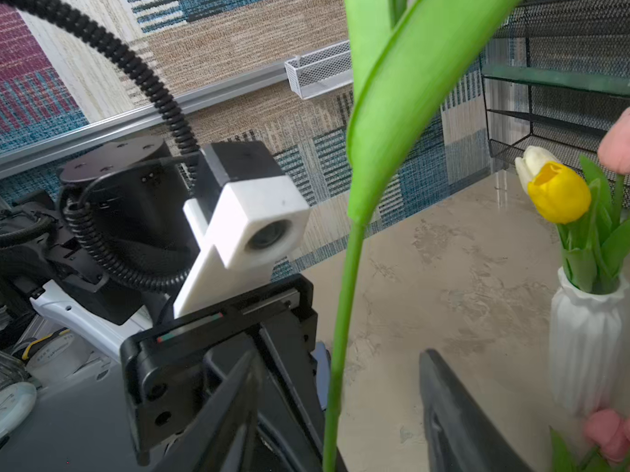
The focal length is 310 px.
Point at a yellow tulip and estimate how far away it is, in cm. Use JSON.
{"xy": [558, 191], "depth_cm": 21.2}
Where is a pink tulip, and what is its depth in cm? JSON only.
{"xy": [629, 149], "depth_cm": 21.9}
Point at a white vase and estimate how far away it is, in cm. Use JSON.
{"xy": [586, 316], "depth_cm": 29.1}
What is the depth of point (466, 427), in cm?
6.6
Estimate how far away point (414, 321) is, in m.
0.52
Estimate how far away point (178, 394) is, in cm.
15.0
